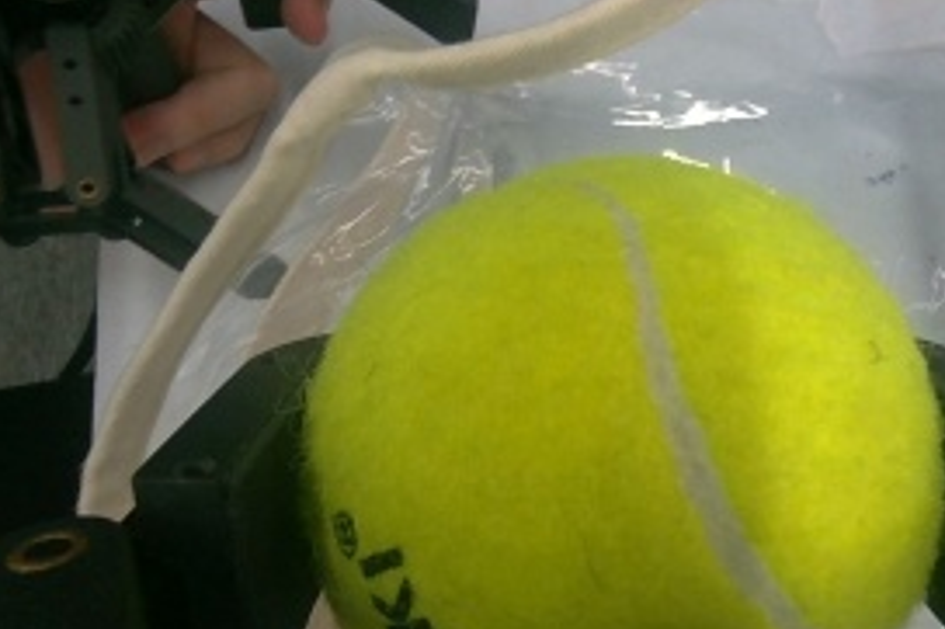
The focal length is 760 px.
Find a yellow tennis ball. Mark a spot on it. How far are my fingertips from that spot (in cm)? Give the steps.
Where the fingertips would meet: pixel (607, 443), depth: about 11.2 cm
Yellow tennis ball: pixel (620, 470), depth: about 6.3 cm
Ahead = object depth - fingertip depth = 6.3 - 11.2 = -4.9 cm
Right of the fingertips: about -0.3 cm
Down from the fingertips: about -0.1 cm
Total distance = sqrt(ahead^2 + right^2 + down^2) = sqrt((-4.9)^2 + (-0.3)^2 + (-0.1)^2) = 4.9 cm
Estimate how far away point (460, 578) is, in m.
0.066
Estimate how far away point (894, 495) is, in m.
0.071
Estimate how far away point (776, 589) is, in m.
0.064
